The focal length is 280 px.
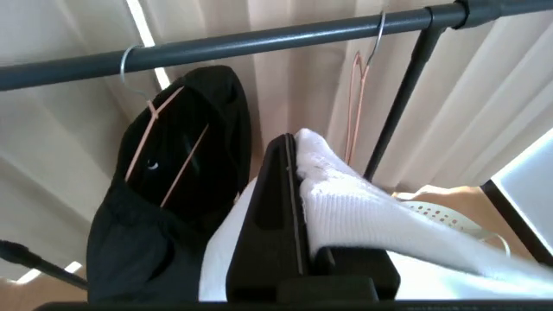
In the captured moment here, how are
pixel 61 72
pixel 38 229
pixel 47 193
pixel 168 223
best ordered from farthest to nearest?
1. pixel 38 229
2. pixel 47 193
3. pixel 168 223
4. pixel 61 72

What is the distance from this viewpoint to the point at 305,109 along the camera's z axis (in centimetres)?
84.4

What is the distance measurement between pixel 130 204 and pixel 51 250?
1124 millimetres

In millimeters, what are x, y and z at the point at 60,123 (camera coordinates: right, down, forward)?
(-496, -71, 659)

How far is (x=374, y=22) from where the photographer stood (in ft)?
1.01

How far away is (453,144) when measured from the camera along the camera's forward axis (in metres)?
1.17

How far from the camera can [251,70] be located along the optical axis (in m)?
0.64

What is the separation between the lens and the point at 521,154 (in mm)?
1317

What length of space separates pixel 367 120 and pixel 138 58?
2.656 feet

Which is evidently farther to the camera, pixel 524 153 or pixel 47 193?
pixel 524 153

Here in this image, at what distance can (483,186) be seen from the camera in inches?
61.49

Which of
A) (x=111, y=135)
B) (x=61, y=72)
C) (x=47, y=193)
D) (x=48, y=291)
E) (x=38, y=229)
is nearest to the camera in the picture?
(x=61, y=72)

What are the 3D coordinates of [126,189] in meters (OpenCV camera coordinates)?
(-0.172, 0.042, 0.333)

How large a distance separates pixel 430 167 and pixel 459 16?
1.12 meters

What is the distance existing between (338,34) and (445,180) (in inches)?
57.39

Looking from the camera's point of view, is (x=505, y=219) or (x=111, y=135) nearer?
(x=111, y=135)

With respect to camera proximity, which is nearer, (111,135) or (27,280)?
(111,135)

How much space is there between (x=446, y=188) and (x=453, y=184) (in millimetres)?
55

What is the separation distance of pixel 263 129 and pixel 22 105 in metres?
0.55

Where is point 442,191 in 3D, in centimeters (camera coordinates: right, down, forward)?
(95.3, 21.3, 158.6)

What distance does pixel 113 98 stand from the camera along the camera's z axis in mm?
639

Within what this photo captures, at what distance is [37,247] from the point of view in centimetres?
109.9

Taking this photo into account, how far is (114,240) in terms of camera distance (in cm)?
33.8
